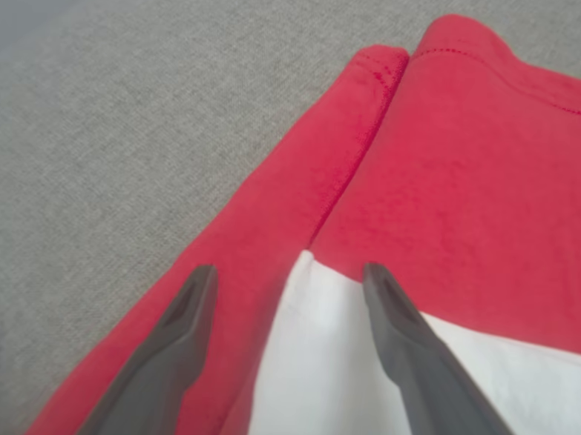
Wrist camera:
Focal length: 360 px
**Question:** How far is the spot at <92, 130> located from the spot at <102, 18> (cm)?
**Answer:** 6.3 cm.

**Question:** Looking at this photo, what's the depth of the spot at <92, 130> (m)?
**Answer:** 0.139 m.

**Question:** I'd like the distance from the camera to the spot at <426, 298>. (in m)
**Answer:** 0.111 m.

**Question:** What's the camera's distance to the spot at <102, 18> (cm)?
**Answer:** 16.7 cm.

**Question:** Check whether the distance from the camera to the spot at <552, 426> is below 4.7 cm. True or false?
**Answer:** False.

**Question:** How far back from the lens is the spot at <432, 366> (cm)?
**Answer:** 6.9 cm.

